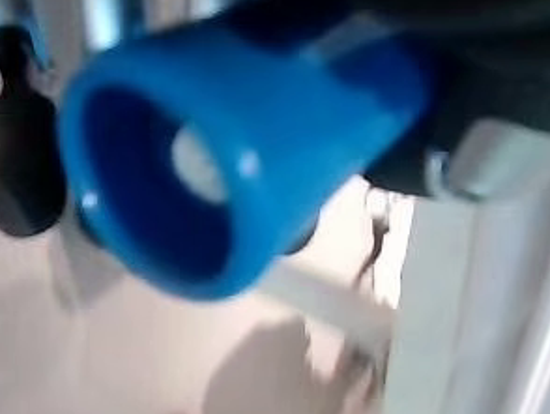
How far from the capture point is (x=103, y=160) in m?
0.10

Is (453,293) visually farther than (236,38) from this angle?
Yes

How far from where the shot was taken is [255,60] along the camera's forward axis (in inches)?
3.40

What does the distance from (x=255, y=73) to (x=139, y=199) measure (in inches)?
1.32

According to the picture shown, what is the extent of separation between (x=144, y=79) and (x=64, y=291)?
2.133ft

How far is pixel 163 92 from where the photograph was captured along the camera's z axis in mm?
76

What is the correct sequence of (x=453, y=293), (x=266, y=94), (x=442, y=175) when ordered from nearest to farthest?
(x=266, y=94) → (x=442, y=175) → (x=453, y=293)

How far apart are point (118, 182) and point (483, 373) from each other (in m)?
0.23

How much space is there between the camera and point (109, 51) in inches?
2.99

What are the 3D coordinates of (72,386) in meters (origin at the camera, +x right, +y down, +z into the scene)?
(-0.260, 0.230, 0.706)

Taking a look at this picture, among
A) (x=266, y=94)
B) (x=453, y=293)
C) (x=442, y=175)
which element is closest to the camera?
(x=266, y=94)

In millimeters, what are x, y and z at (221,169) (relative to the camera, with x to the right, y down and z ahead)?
(-7, -5, 82)

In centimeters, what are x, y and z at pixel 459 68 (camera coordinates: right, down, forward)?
(2.7, -2.0, 9.7)

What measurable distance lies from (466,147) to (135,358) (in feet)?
2.48

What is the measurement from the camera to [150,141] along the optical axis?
106 millimetres

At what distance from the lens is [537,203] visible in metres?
0.23

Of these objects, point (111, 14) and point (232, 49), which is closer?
point (232, 49)

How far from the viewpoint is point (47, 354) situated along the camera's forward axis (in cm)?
66.7

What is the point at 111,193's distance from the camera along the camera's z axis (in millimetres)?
102

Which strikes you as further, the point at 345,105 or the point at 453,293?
the point at 453,293

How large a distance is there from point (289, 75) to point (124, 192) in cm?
3.6

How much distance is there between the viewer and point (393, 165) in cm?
11.3
